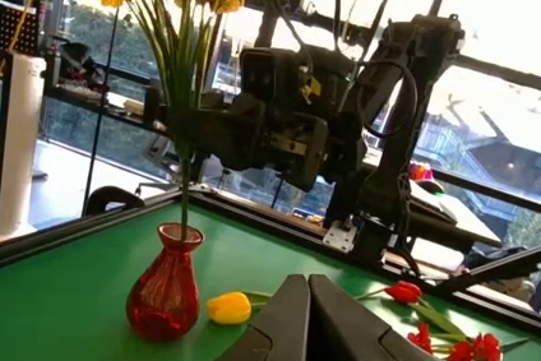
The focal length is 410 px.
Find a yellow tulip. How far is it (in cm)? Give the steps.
Pixel: (229, 306)
Opposite edges: (207, 308), (250, 308)
Apparent size = 250 − 207 = 43 px
Physical size ≈ 4.6 cm
Distance from the camera = focal length × physical size / apparent size = 410 × 4.6 / 43 = 43.9 cm
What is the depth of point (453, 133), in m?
2.79
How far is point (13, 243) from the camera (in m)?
0.44
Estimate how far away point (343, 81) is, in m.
0.41
